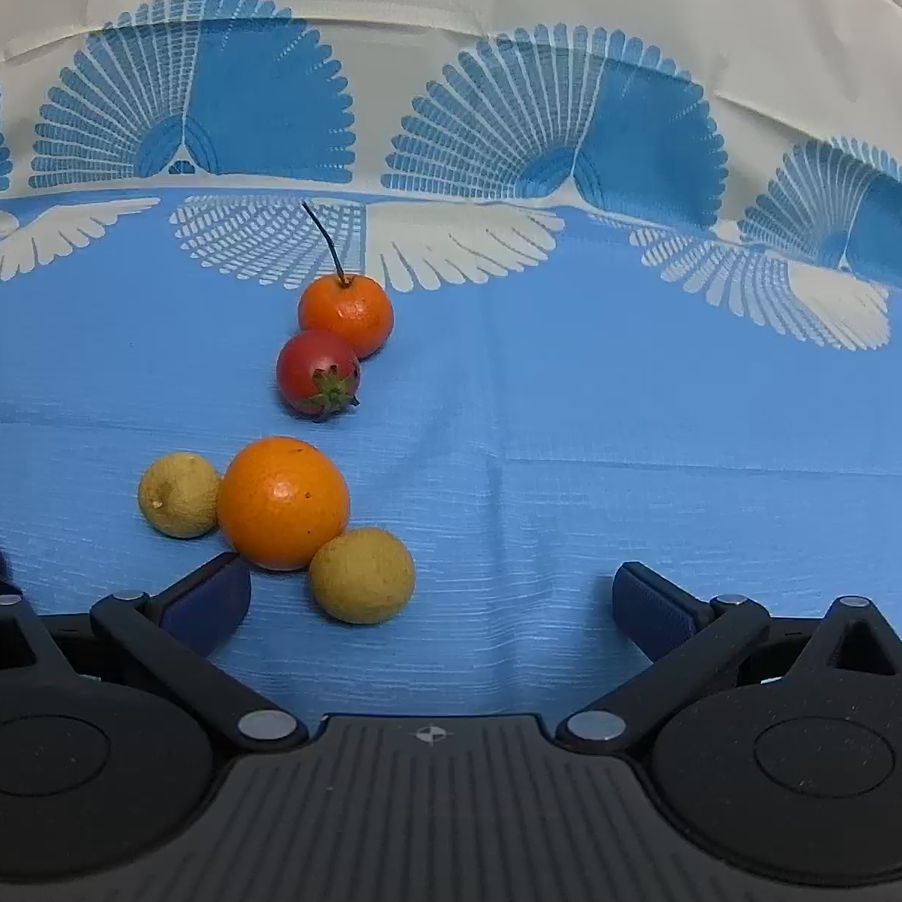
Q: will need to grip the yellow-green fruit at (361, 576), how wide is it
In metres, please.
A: 0.027m
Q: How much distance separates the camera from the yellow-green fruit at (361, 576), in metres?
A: 0.131m
